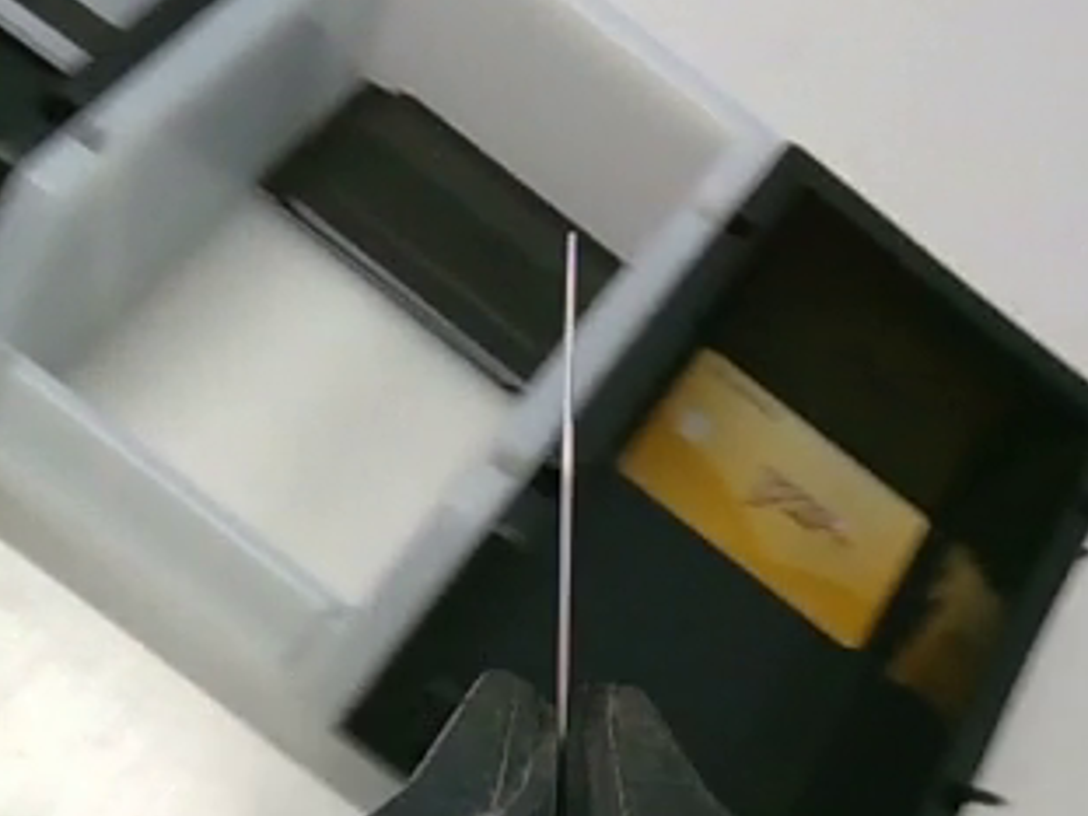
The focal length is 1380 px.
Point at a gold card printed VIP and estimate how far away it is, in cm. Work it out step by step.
Position in the image: (725, 460)
Endpoints: (661, 407), (894, 587)
Size in pixels = sqrt((894 - 661)**2 + (587 - 407)**2) = 294 px
Actual size ~ 8.7 cm
Depth = focal length * actual size / size in pixels = 1380 * 8.7 / 294 = 40.8 cm
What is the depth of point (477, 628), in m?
0.307
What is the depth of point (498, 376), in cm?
38.4
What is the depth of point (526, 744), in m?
0.115
